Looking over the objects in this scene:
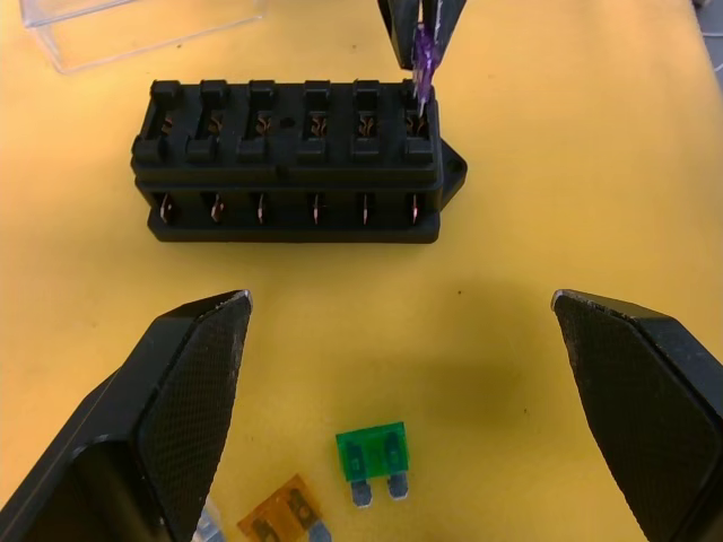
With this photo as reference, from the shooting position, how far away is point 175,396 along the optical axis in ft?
0.213

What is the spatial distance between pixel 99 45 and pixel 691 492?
22.3cm

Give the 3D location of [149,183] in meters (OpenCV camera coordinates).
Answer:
(-0.059, -0.023, 0.125)

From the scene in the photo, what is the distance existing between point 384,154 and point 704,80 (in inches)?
5.27

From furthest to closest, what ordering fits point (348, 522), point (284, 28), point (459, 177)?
point (284, 28) > point (459, 177) > point (348, 522)

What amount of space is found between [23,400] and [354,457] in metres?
0.089

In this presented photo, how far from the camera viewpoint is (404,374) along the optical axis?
0.390 feet

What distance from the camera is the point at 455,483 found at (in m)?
0.106

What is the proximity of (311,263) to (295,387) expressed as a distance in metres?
0.037

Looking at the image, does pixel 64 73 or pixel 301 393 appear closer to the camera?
pixel 301 393

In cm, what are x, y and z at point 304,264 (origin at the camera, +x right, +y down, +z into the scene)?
(-1.7, 0.0, 13.6)

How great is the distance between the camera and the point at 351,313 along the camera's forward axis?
0.129 metres

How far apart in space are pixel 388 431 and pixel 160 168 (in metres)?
0.091

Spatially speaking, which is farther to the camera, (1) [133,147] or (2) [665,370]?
(1) [133,147]

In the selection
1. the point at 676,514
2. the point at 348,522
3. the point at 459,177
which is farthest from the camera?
the point at 459,177

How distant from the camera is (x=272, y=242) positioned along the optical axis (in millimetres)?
139

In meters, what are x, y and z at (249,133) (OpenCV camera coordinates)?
(-0.032, -0.037, 0.128)

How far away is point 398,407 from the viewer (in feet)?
0.378

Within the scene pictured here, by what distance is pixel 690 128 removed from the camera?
155 mm

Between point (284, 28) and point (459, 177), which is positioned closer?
point (459, 177)

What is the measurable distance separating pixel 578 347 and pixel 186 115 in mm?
119

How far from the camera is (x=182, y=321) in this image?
75 millimetres

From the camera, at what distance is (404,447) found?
10.6 centimetres
